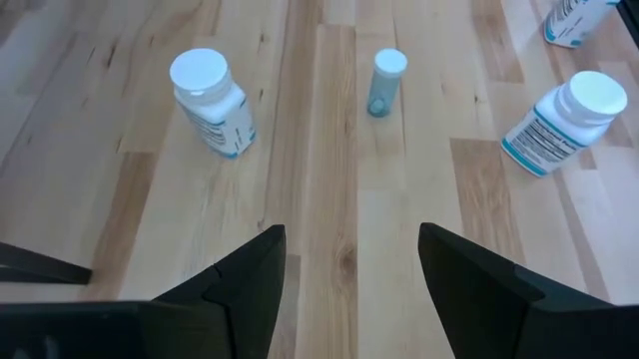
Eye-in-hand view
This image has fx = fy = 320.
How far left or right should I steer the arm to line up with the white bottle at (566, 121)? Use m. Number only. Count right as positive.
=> +0.168
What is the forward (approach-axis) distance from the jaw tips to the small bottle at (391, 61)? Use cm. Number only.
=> 17.9
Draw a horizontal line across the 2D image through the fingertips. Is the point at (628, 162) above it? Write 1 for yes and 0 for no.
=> 1
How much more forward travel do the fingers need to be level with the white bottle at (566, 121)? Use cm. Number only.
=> 14.0
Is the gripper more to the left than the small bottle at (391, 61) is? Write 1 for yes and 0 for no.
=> 1
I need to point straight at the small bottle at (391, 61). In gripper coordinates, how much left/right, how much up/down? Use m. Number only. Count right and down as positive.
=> [+0.044, -0.059]
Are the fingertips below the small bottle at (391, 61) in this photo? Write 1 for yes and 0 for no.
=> 1
